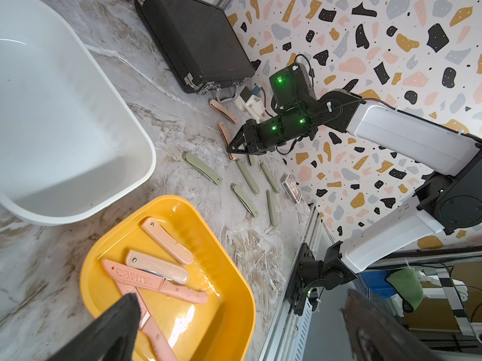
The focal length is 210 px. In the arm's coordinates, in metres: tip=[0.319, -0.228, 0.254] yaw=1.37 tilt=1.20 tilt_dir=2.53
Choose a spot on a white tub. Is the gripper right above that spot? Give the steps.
White tub: pixel (50, 140)
Spot straight below the gripper: (95, 313)
Offset right in the image: about -0.109 m
Offset up in the image: about 0.173 m
Image right, in the arm's axes = (cos(yaw), sin(yaw)) = (cos(1.37), sin(1.37)) = (0.199, 0.980)
Image up, in the arm's axes = (-sin(yaw), cos(yaw)) = (-0.980, 0.199)
Move = offset right * image right + offset up * image up = -0.109 * (0.199, 0.980) + 0.173 * (-0.980, 0.199) = (-0.191, -0.072) m
New position = tip + move = (0.319, -0.228) + (-0.191, -0.072) = (0.128, -0.300) m
Length of the move = sqrt((-0.191)^2 + (-0.072)^2) = 0.204 m
Lined up (within 0.02 m)? 0.204 >= 0.02, so no
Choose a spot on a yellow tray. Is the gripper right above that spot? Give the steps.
Yellow tray: pixel (207, 331)
Spot straight below the gripper: (95, 313)
Offset right in the image: about 0.162 m
Offset up in the image: about -0.019 m
Image right, in the arm's axes = (cos(yaw), sin(yaw)) = (cos(1.37), sin(1.37)) = (0.199, 0.980)
Image up, in the arm's axes = (-sin(yaw), cos(yaw)) = (-0.980, 0.199)
Move = offset right * image right + offset up * image up = 0.162 * (0.199, 0.980) + (-0.019) * (-0.980, 0.199) = (0.051, 0.155) m
New position = tip + move = (0.319, -0.228) + (0.051, 0.155) = (0.370, -0.073) m
Length of the move = sqrt(0.051^2 + 0.155^2) = 0.163 m
Lined up (within 0.02 m)? 0.163 >= 0.02, so no
